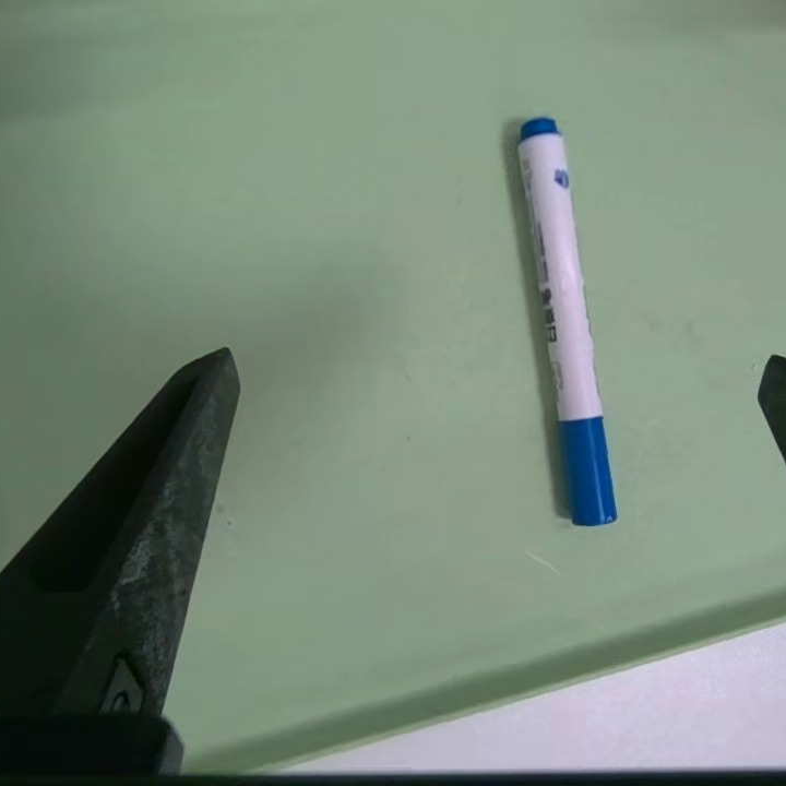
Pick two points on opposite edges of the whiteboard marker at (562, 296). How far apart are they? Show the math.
Real size: about 14.3 cm
Edges: (537, 118), (595, 525)
Size in the image = sqrt((595 - 537)^2 + (525 - 118)^2) = 411 px
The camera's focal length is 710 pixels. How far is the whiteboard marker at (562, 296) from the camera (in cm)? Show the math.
Distance from the camera = focal length * real size / size in the image = 710 * 14.3 / 411 = 24.7 cm
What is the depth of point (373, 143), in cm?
25.0
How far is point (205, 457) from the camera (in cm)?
10.5
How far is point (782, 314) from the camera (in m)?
0.277
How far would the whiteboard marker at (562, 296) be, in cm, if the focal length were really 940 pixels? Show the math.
Distance from the camera = focal length * real size / size in the image = 940 * 14.3 / 411 = 32.7 cm
